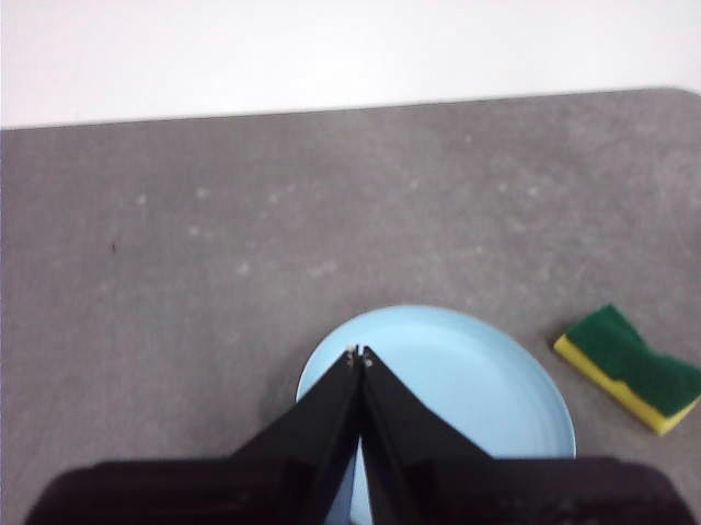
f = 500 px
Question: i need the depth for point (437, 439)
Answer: Around 8.4 centimetres.

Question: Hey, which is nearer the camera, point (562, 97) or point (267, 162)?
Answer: Point (267, 162) sits closer.

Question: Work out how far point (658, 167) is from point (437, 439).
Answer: Around 80.1 centimetres.

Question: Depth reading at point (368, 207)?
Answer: The depth is 59.6 centimetres.

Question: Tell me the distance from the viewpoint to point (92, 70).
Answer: It's 64.0 centimetres away.

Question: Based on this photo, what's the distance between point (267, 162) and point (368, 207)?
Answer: Around 15.6 centimetres, point to point.

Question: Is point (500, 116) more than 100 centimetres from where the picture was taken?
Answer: No.

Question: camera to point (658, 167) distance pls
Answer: Roughly 73.8 centimetres from the viewpoint.

